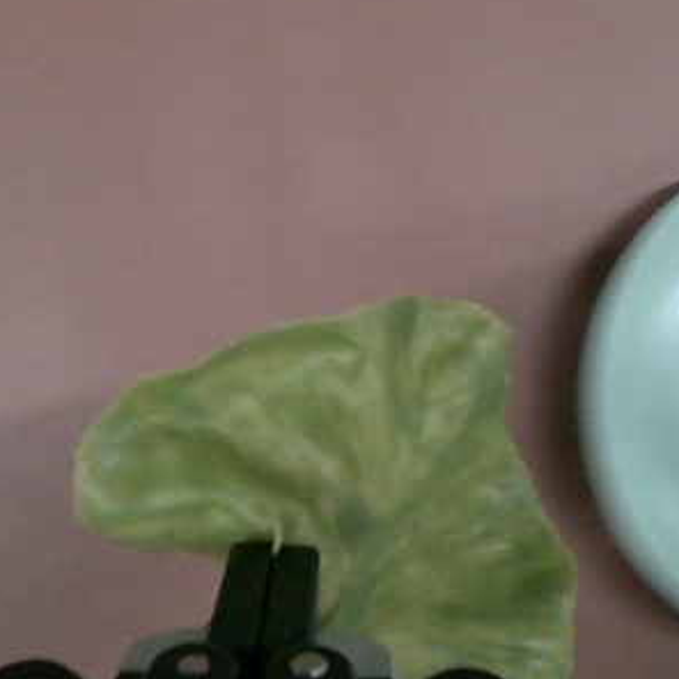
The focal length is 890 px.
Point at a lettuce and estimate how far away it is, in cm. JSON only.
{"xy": [349, 436], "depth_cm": 16.0}
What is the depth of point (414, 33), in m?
0.363
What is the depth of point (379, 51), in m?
0.362
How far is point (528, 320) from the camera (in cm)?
35.8
